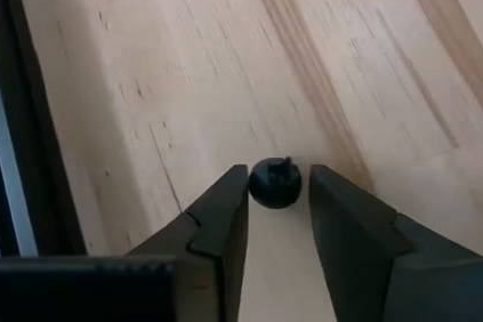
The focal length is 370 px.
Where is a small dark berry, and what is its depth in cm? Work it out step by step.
Pixel: (274, 183)
Edge pixels: (273, 157), (277, 208)
Span in pixels = √((277 − 273)² + (208 − 157)²) = 51 px
Real span ≈ 1.4 cm
Distance = focal length × real span ÷ span in pixels = 370 × 1.4 ÷ 51 = 10.2 cm
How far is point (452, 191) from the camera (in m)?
0.10
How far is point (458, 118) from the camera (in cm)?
10.4
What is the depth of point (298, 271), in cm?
10.9
